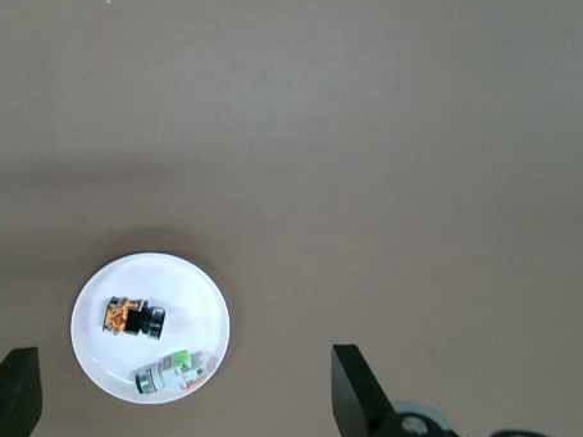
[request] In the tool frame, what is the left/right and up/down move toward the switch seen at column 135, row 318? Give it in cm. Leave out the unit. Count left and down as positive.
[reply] (7.9, 14.7)
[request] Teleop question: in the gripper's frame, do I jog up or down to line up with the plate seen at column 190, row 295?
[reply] down
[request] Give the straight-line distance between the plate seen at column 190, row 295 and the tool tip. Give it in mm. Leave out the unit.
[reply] 432
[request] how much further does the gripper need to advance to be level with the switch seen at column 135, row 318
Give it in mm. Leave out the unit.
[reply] 382
